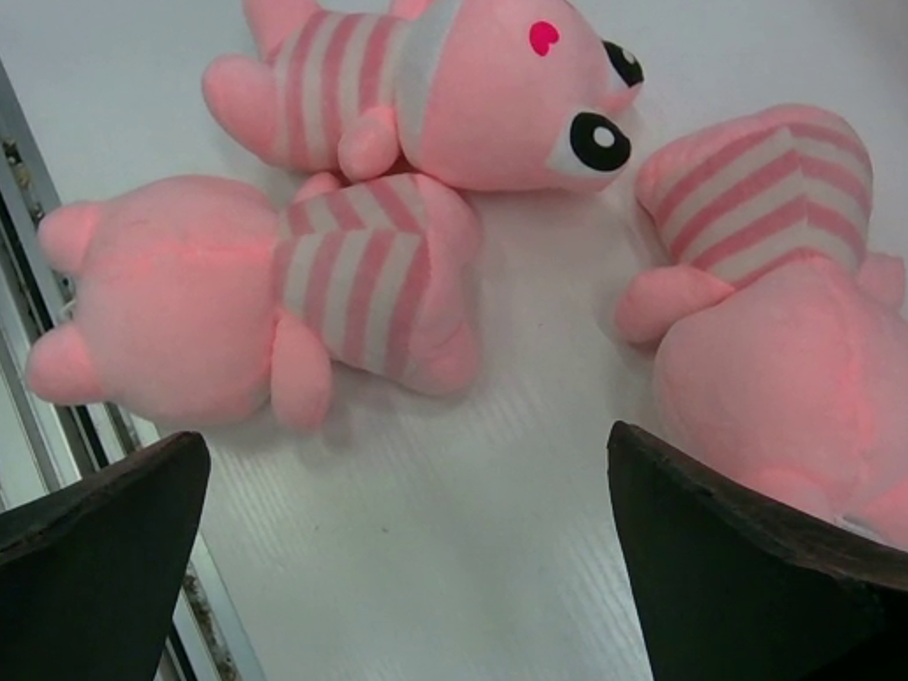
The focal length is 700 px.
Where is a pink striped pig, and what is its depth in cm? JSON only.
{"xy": [483, 83], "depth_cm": 28.3}
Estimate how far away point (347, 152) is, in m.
0.300
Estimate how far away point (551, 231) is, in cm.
35.0
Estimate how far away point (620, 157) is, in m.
0.296
